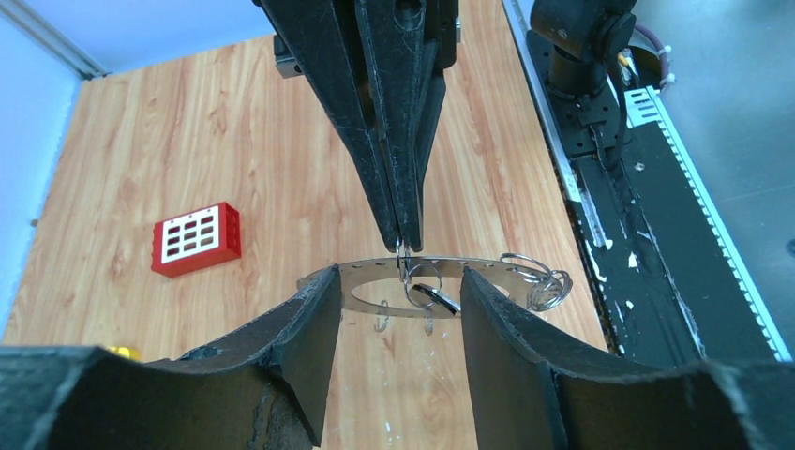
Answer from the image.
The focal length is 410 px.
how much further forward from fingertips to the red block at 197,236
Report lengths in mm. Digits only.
208
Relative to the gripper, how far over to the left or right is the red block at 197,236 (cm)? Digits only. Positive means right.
-24.1
